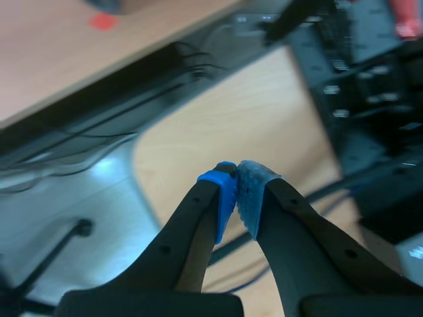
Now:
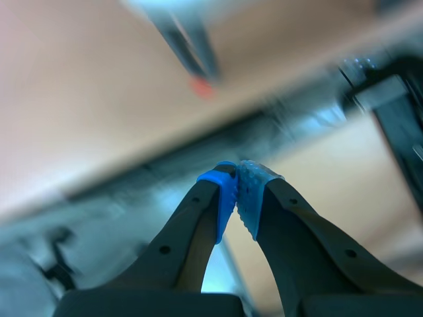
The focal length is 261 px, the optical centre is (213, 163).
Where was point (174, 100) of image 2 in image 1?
[55, 18]
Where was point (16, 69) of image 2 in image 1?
out of view
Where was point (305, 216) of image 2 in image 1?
on the gripper
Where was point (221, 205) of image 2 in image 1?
on the gripper
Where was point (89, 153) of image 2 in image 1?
out of view
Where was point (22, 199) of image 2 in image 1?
out of view
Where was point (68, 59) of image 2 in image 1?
out of view
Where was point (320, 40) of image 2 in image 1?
out of view
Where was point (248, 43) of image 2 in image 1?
out of view
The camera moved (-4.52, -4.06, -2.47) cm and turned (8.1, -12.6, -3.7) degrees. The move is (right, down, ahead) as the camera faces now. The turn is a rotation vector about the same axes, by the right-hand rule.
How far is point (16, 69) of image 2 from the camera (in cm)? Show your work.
Same point in image 1: out of view, so can't triangulate
Depth ≈ 40.5 cm
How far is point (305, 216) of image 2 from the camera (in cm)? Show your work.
Same point in image 1: it moves with the camera, so can't triangulate
Depth ≈ 7.9 cm
